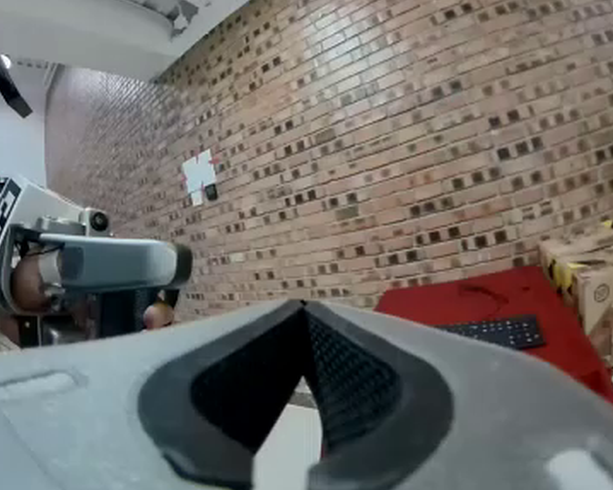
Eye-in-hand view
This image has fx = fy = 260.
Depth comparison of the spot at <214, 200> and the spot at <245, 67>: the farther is the spot at <214, 200>.
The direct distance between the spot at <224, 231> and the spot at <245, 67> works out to 1.0 m.
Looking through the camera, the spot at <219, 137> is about 1.4 m away.
